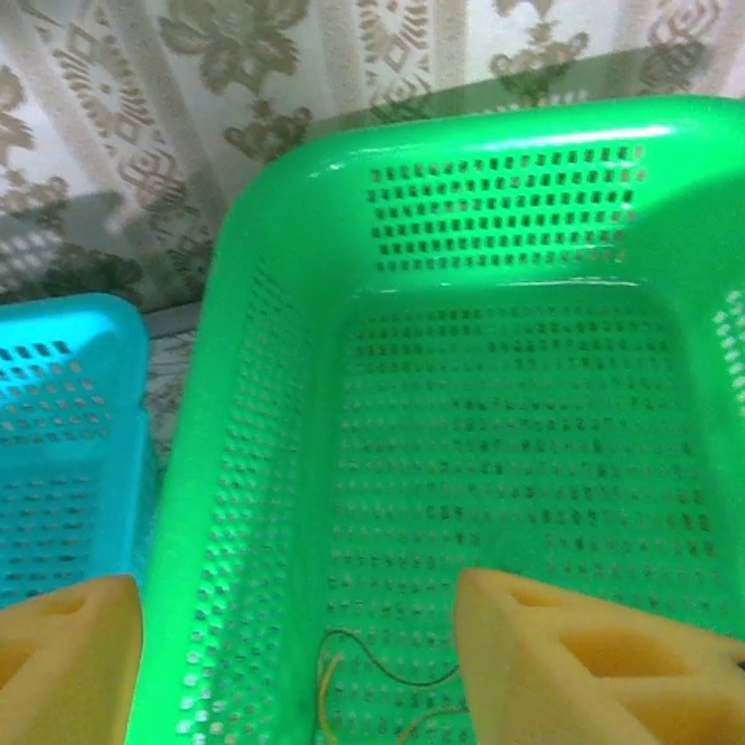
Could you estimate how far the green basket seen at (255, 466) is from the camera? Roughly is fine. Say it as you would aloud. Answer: two hundred sixty-seven millimetres
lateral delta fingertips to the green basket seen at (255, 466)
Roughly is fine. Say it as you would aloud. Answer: fifteen millimetres to the left
